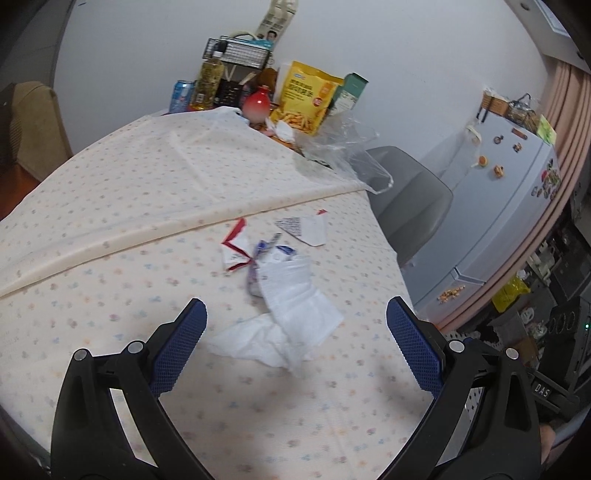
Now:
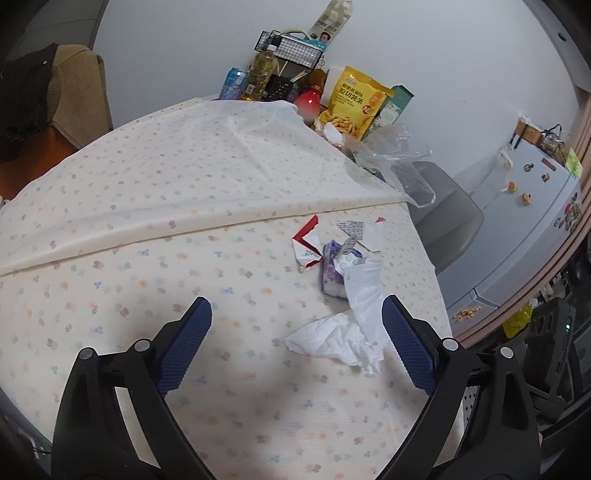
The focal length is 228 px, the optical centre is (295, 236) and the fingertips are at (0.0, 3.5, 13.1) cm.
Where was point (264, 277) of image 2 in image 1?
[190, 284]
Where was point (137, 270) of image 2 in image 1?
[82, 288]
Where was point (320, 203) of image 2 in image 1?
[251, 204]
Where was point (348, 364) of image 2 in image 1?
[272, 366]
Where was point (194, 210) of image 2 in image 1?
[123, 230]
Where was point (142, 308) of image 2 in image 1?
[86, 320]
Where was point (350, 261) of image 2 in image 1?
[278, 260]
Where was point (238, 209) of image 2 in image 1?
[163, 222]
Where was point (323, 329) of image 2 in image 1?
[246, 331]
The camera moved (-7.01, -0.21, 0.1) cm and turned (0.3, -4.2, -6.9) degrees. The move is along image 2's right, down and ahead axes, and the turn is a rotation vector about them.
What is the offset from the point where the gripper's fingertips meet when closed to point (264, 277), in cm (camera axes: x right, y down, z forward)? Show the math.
Match in image 1: (190, 284)
Lens distortion: too large to triangulate
Depth ≈ 22.7 cm
Right of the camera = (x − centre x) × depth / focal length = (264 − 295) × 22.7 / 228 = -3.1 cm
Down from the camera = (y − centre y) × depth / focal length = (277 − 236) × 22.7 / 228 = 4.1 cm
Offset = (right, down, depth) − fingertips = (-3.1, 4.1, 22.7) − (0.0, 3.5, 13.1) = (-3.1, 0.6, 9.6) cm
Between the fingers? no
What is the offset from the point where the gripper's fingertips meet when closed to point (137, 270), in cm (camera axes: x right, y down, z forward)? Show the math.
Match in image 1: (82, 288)
Lens distortion: too large to triangulate
Depth ≈ 16.4 cm
Right of the camera ≈ -14.0 cm
Down from the camera ≈ 3.0 cm
Offset = (right, down, depth) − fingertips = (-14.0, 3.0, 16.4) − (0.0, 3.5, 13.1) = (-14.0, -0.5, 3.3) cm
Between the fingers? no
